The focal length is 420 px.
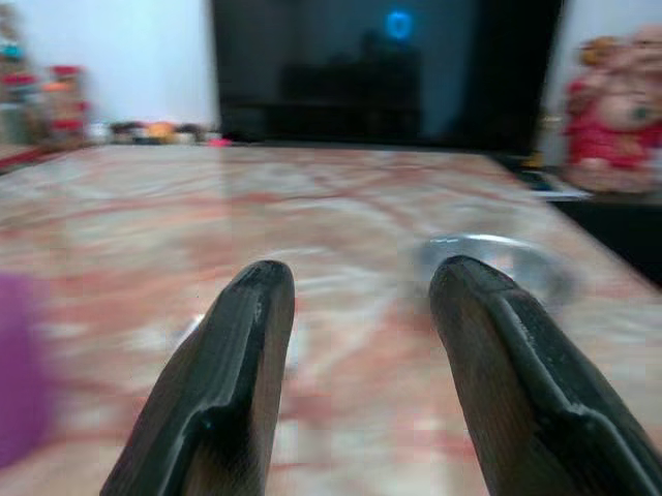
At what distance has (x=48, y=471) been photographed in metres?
0.21

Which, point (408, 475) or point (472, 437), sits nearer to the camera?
point (472, 437)

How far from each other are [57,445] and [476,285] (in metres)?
0.24

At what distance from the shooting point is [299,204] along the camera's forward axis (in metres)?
0.59

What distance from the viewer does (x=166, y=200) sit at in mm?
600

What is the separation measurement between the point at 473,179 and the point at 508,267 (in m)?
0.44

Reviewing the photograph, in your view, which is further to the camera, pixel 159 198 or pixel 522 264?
pixel 159 198

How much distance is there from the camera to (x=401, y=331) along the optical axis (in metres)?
0.32

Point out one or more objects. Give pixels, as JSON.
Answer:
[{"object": "steel bowl", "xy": [487, 256]}]

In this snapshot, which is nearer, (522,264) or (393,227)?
(522,264)

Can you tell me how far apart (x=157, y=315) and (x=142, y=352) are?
0.05 meters

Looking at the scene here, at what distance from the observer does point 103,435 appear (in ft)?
0.75

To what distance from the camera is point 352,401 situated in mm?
255

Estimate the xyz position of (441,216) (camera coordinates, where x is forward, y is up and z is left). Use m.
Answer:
(0.558, 0.043, -0.143)

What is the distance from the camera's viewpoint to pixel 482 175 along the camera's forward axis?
0.81 meters

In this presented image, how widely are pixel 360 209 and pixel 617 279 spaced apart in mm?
306

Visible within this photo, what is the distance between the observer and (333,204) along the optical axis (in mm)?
598

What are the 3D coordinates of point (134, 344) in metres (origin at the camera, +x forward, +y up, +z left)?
(0.298, -0.069, 0.143)
